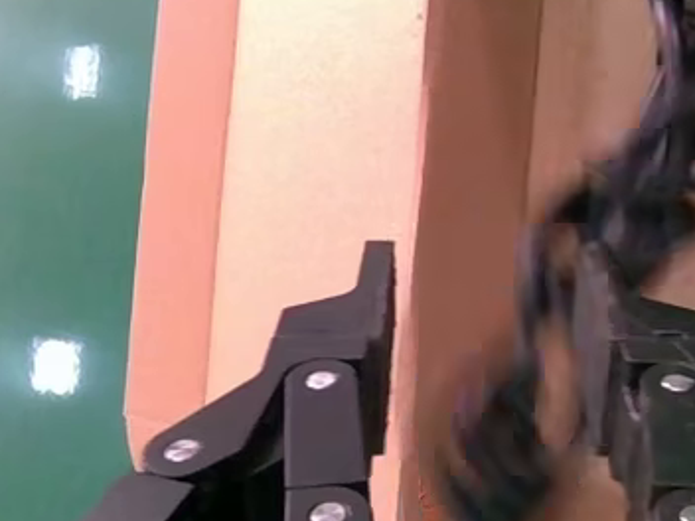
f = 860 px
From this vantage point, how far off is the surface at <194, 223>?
about 40.7 centimetres
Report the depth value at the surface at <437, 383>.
about 26.5 centimetres
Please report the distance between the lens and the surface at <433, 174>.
about 25.7 centimetres
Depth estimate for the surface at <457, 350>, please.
about 26.9 centimetres
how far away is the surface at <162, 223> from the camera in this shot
about 41.5 centimetres
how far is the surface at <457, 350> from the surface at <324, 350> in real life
about 14.5 centimetres
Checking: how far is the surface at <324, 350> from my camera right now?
about 13.0 centimetres
